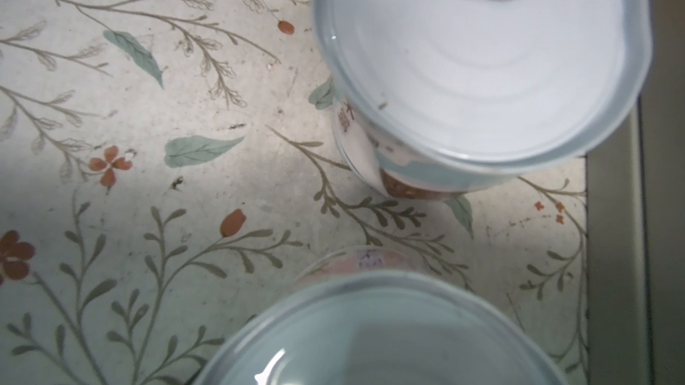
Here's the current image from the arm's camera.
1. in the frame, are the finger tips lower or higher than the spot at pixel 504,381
Higher
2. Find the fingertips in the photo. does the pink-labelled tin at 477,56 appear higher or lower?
Higher
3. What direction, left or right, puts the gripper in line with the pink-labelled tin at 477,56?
Right
